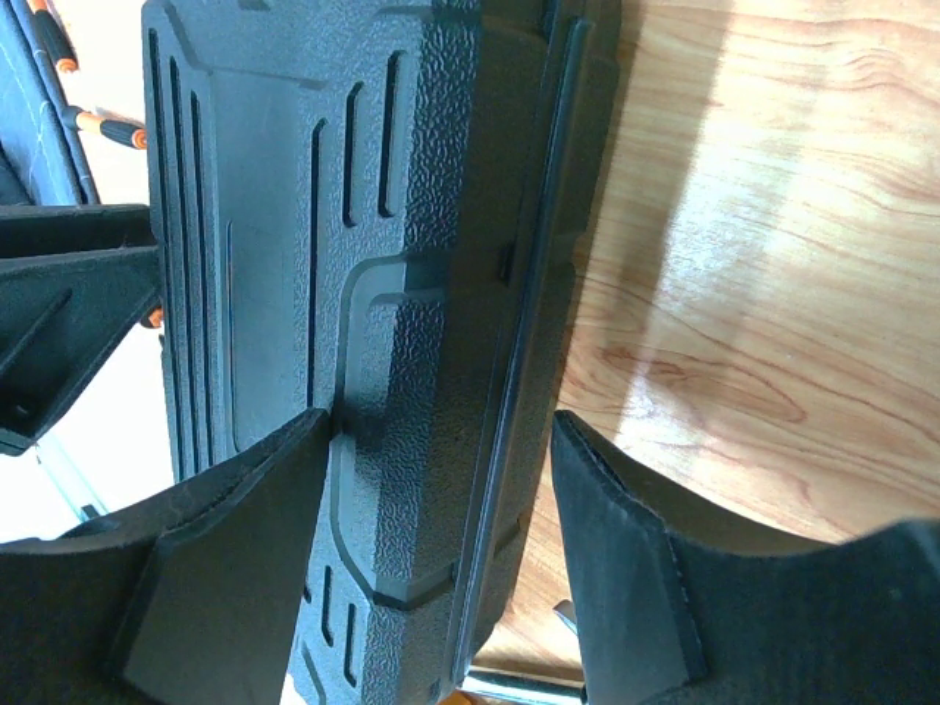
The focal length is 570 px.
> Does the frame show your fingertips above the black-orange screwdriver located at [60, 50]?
no
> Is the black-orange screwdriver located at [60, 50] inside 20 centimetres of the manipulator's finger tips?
no
